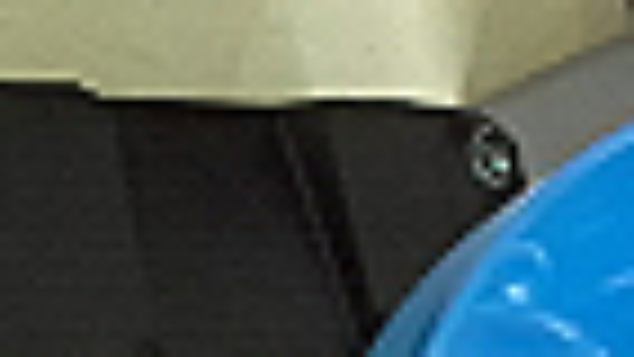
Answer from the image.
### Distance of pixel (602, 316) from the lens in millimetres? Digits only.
196

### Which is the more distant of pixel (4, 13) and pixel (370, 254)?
pixel (4, 13)

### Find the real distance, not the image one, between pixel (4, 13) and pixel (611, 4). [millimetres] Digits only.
1052

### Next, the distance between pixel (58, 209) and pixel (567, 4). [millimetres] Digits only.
1111

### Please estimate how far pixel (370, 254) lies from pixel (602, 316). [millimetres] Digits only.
450

